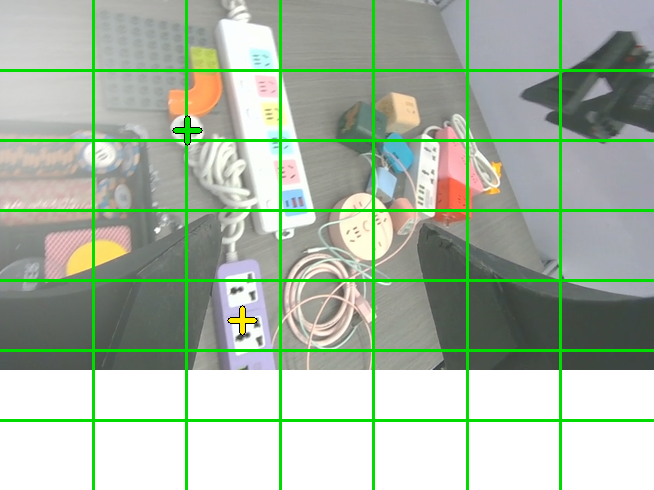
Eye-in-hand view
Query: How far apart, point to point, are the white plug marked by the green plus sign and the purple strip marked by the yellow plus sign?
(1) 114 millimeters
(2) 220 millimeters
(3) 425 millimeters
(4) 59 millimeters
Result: 2
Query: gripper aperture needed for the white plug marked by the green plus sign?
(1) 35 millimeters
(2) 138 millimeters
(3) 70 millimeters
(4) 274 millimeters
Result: 1
